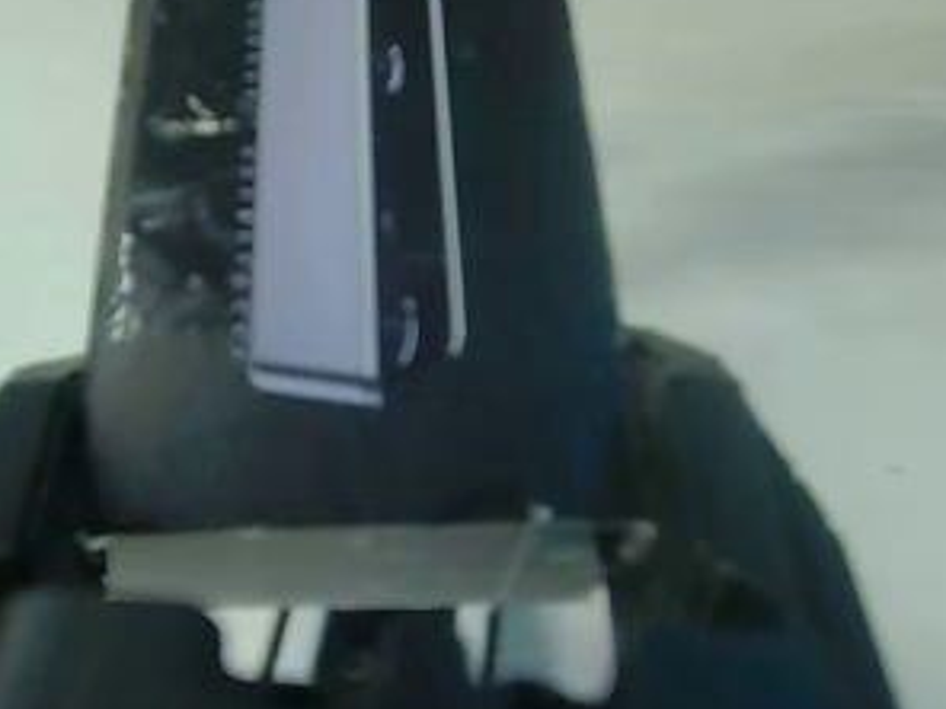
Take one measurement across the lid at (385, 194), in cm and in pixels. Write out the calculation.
True size ≈ 5.2 cm
Opposite edges: (110, 194), (596, 194)
Size in the image = 596 - 110 = 486 px
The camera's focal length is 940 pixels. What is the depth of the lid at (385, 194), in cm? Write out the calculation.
Depth = focal length × true size / size in the image = 940 × 5.2 / 486 = 10.1 cm
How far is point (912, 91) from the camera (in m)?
0.393
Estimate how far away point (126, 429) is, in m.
0.092
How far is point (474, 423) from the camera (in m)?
0.090
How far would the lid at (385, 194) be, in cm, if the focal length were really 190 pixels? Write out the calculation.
Depth = focal length × true size / size in the image = 190 × 5.2 / 486 = 2.0 cm
